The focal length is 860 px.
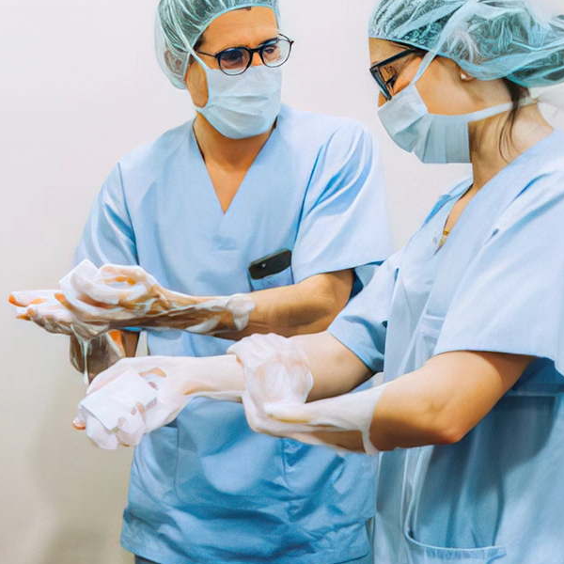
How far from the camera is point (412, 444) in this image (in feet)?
3.37

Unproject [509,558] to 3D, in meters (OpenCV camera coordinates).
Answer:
(0.27, 0.33, 1.04)

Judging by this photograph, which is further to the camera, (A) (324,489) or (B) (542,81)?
(A) (324,489)

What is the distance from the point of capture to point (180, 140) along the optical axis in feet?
5.43

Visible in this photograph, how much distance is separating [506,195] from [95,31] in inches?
41.3

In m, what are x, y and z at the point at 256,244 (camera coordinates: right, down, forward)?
(-0.05, -0.07, 1.58)

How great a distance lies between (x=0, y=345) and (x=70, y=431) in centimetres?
24

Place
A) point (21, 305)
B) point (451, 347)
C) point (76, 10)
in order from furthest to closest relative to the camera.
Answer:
1. point (76, 10)
2. point (21, 305)
3. point (451, 347)

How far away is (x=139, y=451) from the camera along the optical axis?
1.62 meters

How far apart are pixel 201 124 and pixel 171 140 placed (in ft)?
0.23

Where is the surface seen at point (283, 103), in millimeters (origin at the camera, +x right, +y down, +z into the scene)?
(3, -357, 1721)

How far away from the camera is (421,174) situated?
179 centimetres

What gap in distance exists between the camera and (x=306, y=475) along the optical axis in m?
1.55

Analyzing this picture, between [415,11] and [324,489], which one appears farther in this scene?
[324,489]

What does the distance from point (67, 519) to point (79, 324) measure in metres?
0.63

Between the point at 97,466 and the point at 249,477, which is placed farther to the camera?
the point at 97,466

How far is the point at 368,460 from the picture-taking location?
1607mm

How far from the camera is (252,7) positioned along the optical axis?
153 cm

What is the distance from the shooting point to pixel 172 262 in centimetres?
160

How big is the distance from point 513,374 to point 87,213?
1087 millimetres

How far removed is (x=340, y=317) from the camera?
1.35m

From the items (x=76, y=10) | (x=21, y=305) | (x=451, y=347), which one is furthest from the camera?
(x=76, y=10)

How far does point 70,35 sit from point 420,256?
97 centimetres
